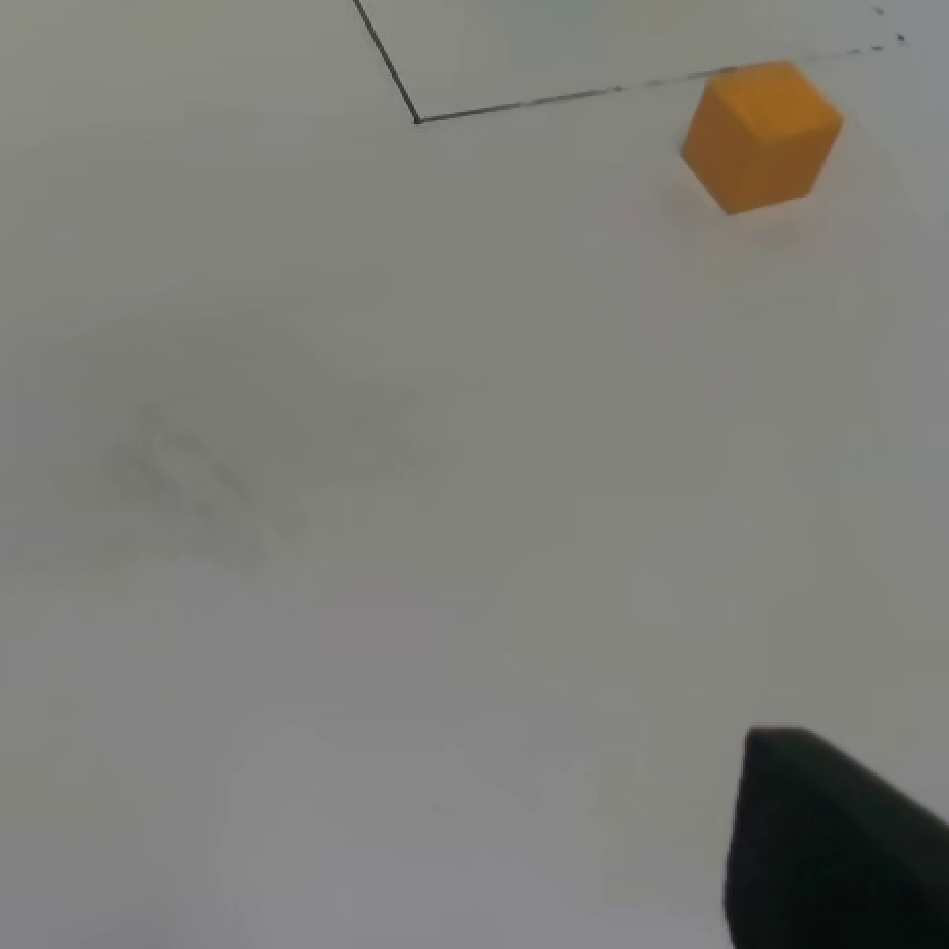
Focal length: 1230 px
gripper-frame in-plane fingertip move to the orange cube @ (764, 133) (cm; count left and up as positive): -16.5, +0.7
